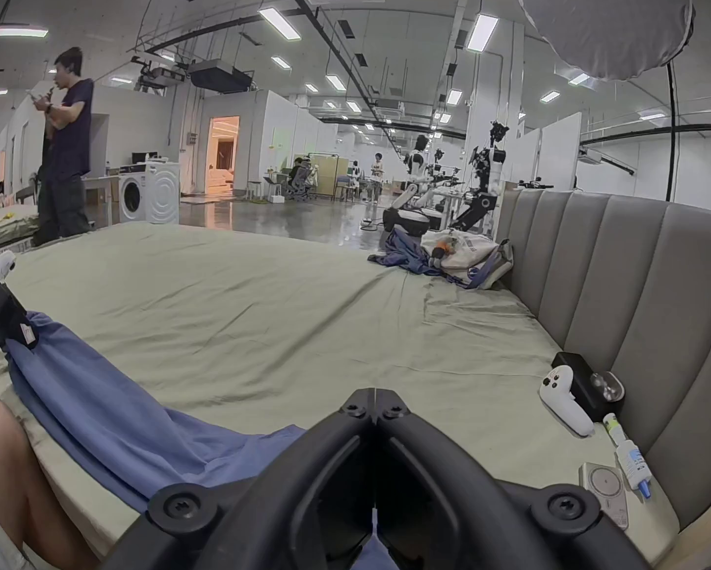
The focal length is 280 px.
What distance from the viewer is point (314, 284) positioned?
728 mm

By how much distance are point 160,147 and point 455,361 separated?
869.7 centimetres

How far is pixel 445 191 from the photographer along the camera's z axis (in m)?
3.762

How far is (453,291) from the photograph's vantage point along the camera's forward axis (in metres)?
0.782

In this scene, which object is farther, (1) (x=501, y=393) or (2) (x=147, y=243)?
(2) (x=147, y=243)

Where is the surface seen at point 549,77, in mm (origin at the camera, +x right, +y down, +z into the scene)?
(4778, -5205, 4536)

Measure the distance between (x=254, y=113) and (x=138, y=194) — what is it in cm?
503.1

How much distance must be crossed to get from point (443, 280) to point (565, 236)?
422 mm

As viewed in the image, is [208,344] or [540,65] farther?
[540,65]

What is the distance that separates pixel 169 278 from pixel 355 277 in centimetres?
52.8

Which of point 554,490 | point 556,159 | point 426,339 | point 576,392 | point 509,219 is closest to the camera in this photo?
point 554,490

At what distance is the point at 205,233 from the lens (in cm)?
113.5

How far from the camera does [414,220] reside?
13.254 ft

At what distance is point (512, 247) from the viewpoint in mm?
837

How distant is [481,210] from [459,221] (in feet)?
0.790

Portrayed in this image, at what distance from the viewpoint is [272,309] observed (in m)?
0.571

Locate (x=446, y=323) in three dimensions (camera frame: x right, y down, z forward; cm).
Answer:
(20.0, 8.5, 58.8)

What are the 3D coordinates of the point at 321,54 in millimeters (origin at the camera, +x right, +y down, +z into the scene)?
(-987, -5905, 5581)

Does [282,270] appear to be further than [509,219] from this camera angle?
No

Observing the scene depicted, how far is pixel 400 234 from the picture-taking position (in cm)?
110.0

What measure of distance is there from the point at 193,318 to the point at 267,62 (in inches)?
328.34

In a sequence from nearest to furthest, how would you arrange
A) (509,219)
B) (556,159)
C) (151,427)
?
(151,427) → (509,219) → (556,159)

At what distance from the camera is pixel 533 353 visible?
18.86 inches
